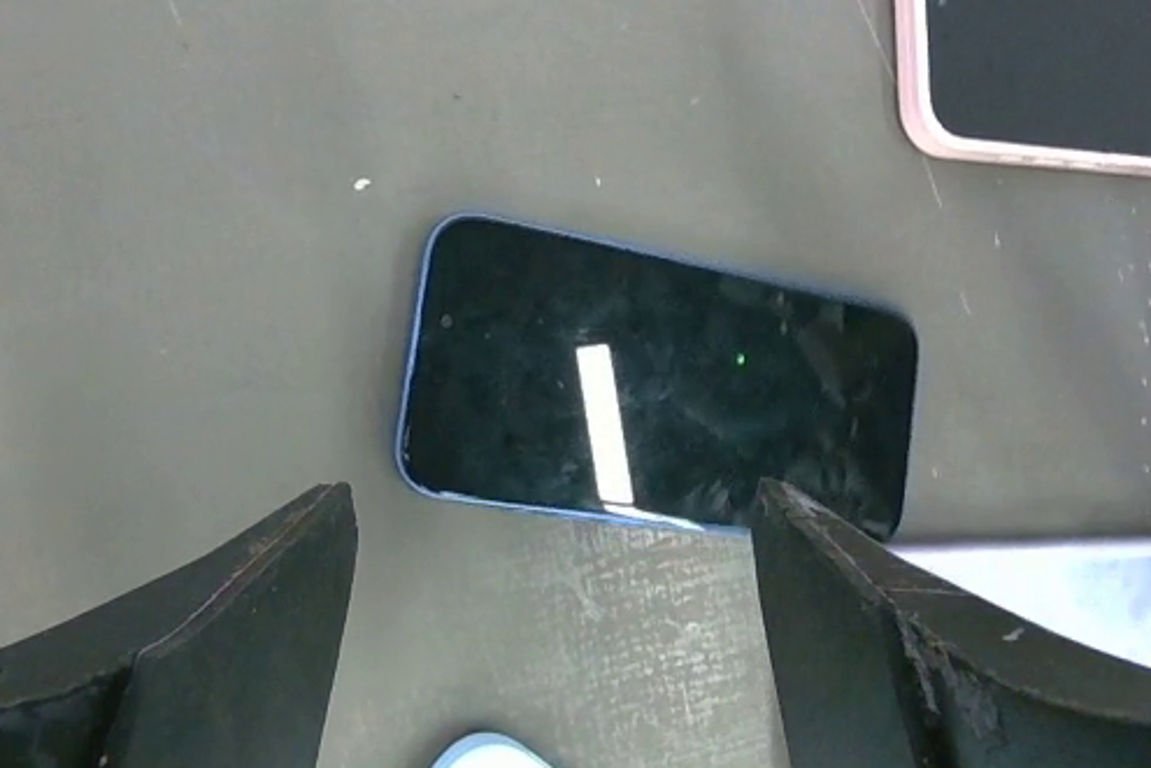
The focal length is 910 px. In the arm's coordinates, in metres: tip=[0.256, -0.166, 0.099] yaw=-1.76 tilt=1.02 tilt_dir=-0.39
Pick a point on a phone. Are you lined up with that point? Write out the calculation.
Phone: pixel (1061, 45)
Where the gripper would land if lowered straight down: (456, 505)
Error right in the picture ≈ 0.188 m
Error up in the picture ≈ 0.142 m
Picture right, in the arm's axes = (cos(yaw), sin(yaw)) = (cos(-1.76), sin(-1.76)) = (-0.188, -0.982)
Picture up, in the arm's axes = (-sin(yaw), cos(yaw)) = (0.982, -0.188)
Move = error right * picture right + error up * picture up = 0.188 * (-0.188, -0.982) + 0.142 * (0.982, -0.188) = (0.104, -0.211) m
New position = tip + move = (0.256, -0.166) + (0.104, -0.211) = (0.360, -0.377) m
Length of the move = sqrt(0.104^2 + (-0.211)^2) = 0.235 m
Lined up (within 0.02 m)? 0.235 >= 0.02, so no
